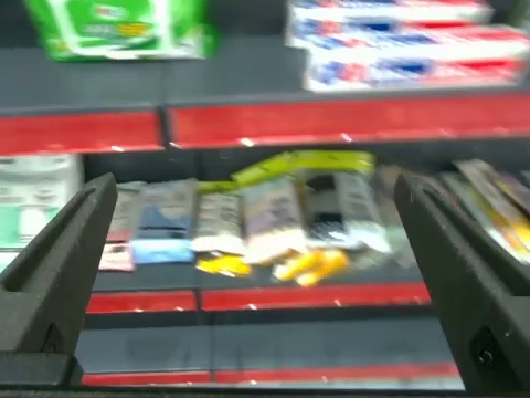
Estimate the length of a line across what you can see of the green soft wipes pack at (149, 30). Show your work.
Real size ≈ 19.5 cm
Edges: (38, 30), (212, 30)
Size in pixels = 212 - 38 = 174 px
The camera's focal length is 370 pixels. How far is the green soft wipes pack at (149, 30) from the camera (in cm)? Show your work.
Depth = focal length × real size / size in pixels = 370 × 19.5 / 174 = 41.5 cm
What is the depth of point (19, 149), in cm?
39.0
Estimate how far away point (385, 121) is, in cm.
37.1
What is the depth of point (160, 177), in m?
0.826
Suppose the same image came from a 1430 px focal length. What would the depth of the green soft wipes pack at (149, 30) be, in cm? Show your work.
Depth = focal length × real size / size in pixels = 1430 × 19.5 / 174 = 160.3 cm
